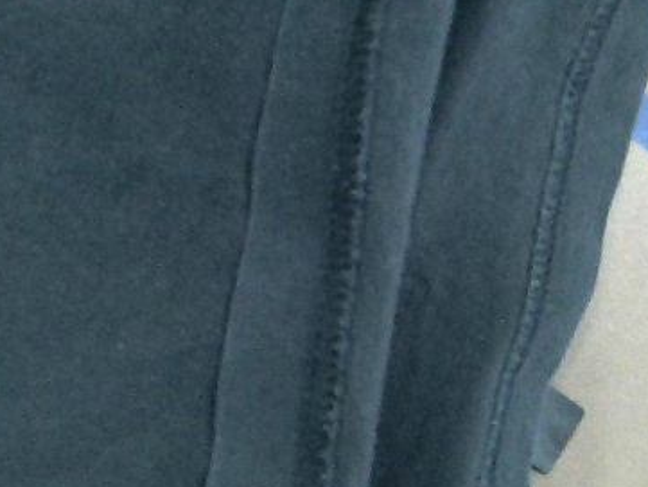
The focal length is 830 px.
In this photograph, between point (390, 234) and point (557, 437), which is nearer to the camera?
point (390, 234)

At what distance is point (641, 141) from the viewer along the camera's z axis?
17.9cm

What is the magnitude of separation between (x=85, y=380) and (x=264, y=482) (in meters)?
0.036

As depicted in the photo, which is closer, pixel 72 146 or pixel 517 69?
pixel 72 146

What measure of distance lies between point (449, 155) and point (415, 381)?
0.140 ft

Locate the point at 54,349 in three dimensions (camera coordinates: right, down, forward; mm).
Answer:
(-46, 18, 140)

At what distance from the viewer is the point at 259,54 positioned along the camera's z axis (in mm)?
149

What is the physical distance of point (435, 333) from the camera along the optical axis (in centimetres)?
15.6

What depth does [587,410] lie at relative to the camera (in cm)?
17.6

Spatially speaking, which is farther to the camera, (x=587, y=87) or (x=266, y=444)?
(x=587, y=87)

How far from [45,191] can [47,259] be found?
0.012 m

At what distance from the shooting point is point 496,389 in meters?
0.156

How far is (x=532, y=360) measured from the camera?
16.2 centimetres

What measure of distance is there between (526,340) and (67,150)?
0.091m

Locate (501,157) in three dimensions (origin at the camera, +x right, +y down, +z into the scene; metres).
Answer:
(0.034, -0.016, 0.160)

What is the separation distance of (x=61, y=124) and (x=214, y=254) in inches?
1.33

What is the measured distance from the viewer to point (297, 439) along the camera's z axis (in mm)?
144

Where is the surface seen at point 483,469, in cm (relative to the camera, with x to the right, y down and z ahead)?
(3.0, 4.2, 15.5)

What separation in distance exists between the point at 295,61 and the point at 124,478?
0.261 feet

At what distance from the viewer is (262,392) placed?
14.5 centimetres

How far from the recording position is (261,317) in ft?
0.478
